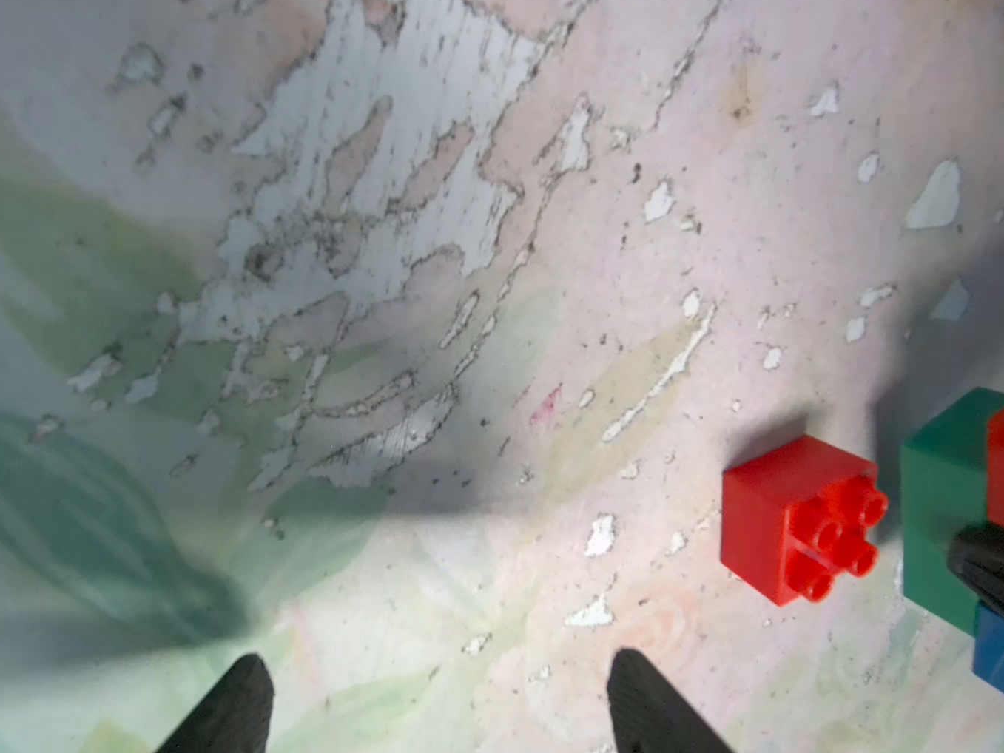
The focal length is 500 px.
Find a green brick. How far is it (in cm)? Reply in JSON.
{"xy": [945, 453], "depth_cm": 14.5}
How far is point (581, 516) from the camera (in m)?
0.125
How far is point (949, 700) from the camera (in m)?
0.247
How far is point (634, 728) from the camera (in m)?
0.081
